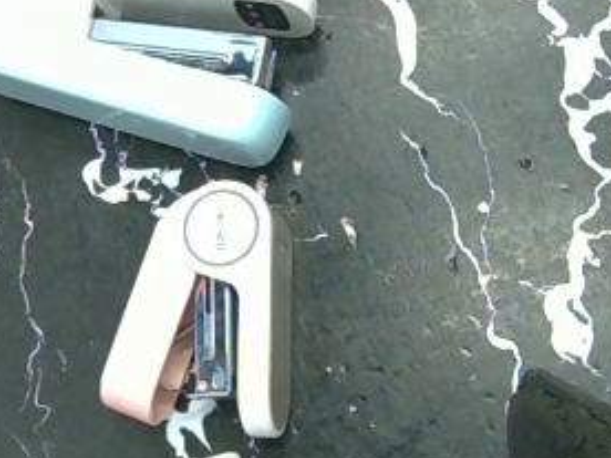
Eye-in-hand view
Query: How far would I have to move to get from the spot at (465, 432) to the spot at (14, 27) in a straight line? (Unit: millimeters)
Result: 168
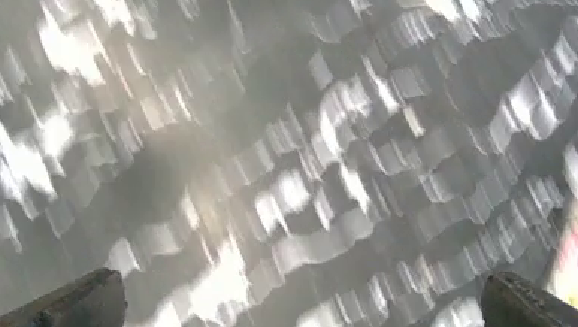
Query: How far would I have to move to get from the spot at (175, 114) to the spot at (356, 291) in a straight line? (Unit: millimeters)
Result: 131
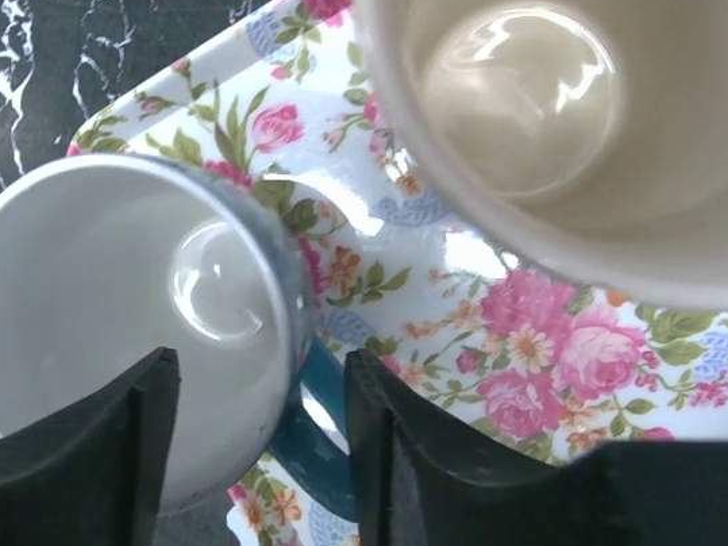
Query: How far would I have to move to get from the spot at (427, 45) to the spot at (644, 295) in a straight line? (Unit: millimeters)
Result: 145
